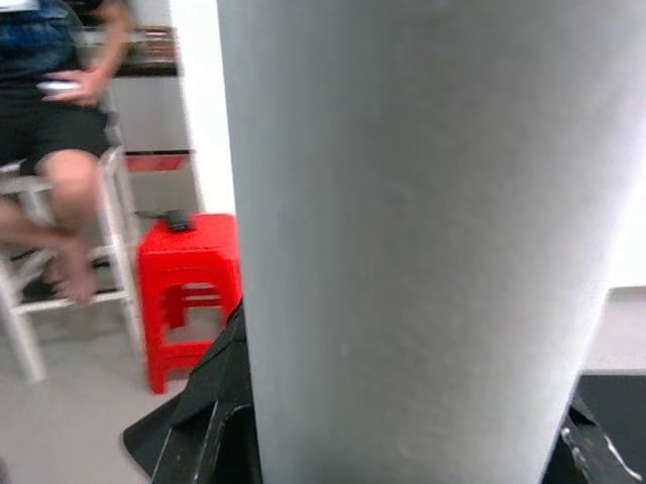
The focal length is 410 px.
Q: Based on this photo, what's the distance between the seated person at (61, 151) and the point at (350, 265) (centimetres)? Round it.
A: 121
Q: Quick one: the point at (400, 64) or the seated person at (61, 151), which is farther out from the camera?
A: seated person at (61, 151)
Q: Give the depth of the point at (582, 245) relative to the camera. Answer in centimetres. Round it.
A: 4
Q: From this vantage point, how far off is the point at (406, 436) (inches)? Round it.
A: 2
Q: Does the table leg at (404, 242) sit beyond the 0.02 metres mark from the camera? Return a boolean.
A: true
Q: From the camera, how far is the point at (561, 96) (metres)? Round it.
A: 0.04
